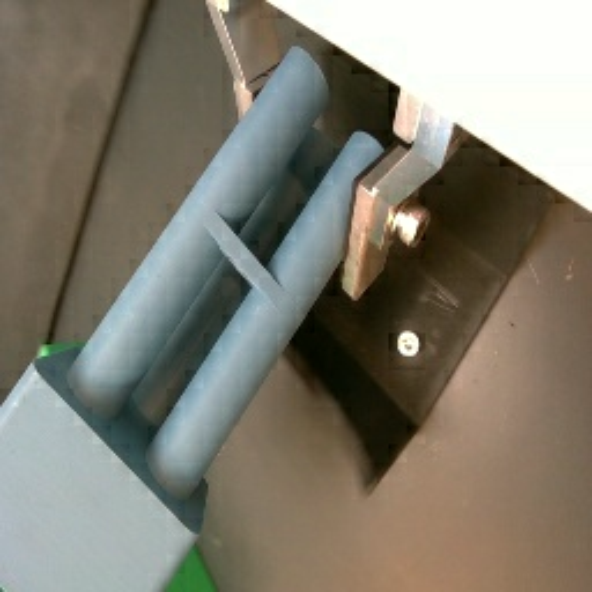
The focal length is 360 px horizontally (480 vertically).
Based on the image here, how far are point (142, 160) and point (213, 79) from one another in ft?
0.302

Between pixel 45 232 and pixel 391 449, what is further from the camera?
pixel 45 232

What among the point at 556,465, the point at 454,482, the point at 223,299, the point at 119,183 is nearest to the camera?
the point at 223,299

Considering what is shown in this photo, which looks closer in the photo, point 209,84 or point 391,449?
point 391,449

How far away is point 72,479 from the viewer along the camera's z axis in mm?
112

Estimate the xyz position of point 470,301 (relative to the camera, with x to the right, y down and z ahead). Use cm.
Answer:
(8.9, 0.1, 17.7)

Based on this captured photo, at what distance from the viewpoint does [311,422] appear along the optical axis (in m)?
0.230

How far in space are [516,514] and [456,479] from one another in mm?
27

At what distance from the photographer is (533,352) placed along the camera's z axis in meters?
0.169

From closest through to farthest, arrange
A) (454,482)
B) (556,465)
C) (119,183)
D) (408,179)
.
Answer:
(408,179) < (556,465) < (454,482) < (119,183)

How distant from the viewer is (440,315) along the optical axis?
184 millimetres

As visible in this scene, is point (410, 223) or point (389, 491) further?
point (389, 491)

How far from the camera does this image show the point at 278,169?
0.127 m

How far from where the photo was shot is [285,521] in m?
0.239

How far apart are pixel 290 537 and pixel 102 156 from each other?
306 millimetres

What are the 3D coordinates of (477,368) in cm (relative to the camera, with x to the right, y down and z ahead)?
(9.5, 2.7, 18.1)

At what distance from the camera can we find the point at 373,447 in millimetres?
146

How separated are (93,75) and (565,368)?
38.1cm

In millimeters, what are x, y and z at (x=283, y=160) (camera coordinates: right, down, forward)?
(-2, -36, 127)

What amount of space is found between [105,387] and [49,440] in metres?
0.020

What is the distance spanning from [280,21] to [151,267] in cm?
19.0

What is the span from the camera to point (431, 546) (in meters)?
0.191

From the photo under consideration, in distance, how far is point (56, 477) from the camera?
11.1 centimetres
